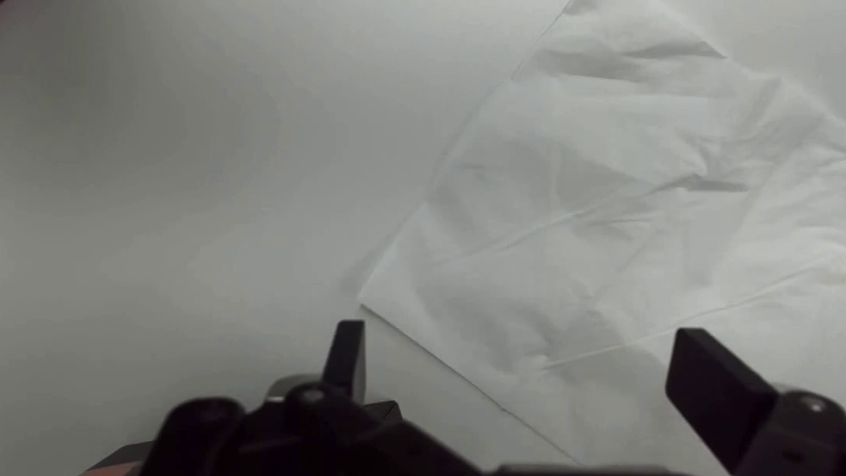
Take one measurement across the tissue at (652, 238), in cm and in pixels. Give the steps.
Real span ≈ 22.5 cm
Edges: (523, 421), (768, 76)
Span in the image = sqrt((768 - 523)^2 + (421 - 76)^2) = 423 px
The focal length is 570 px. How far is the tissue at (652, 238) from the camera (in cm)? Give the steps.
Depth = focal length * real span / span in the image = 570 * 22.5 / 423 = 30.3 cm
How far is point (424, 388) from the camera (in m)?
0.36
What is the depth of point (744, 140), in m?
0.28
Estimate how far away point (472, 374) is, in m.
0.35
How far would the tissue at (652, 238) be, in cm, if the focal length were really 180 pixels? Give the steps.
Depth = focal length * real span / span in the image = 180 * 22.5 / 423 = 9.6 cm
